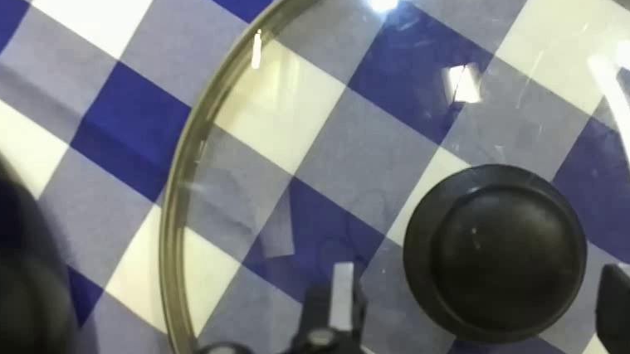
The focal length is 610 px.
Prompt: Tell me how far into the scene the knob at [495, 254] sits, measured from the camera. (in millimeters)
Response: Its depth is about 182 mm.

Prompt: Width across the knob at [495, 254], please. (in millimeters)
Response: I'd say 56 mm.

